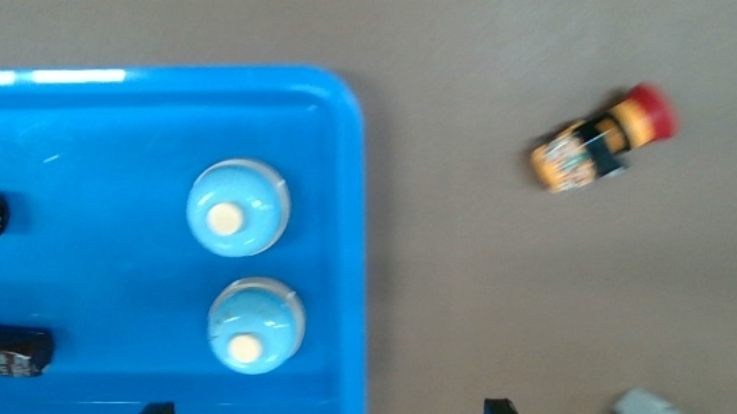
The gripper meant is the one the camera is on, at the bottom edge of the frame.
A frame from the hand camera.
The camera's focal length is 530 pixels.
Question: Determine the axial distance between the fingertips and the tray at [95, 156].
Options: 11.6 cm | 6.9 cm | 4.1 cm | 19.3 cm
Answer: 19.3 cm

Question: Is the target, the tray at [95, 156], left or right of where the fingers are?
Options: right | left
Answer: left

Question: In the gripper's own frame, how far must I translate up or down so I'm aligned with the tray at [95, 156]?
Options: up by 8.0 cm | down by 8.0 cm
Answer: up by 8.0 cm

